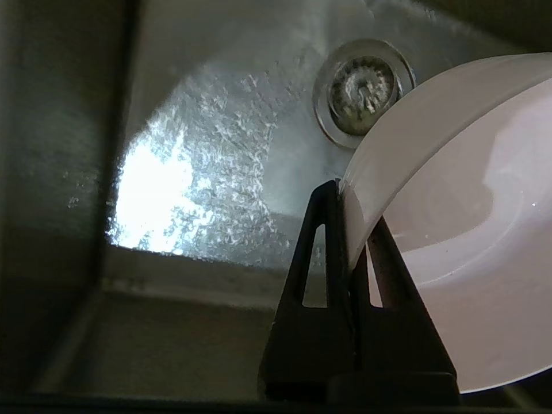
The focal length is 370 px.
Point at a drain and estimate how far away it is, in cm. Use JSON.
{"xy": [363, 92], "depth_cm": 42.0}
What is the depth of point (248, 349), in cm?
39.5
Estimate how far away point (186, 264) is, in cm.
42.9
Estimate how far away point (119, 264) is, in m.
0.41
